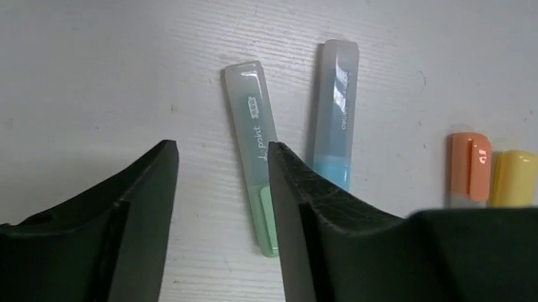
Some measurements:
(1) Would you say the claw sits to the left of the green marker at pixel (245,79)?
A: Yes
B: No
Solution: A: Yes
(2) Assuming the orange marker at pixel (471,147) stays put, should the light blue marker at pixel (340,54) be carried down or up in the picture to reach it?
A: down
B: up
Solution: A: down
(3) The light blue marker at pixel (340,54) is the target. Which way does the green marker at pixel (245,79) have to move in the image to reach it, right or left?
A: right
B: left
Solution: A: right
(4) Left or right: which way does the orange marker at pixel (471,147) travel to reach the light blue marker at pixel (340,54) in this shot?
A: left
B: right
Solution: A: left
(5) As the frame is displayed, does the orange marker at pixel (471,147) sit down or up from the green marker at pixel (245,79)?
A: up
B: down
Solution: B: down
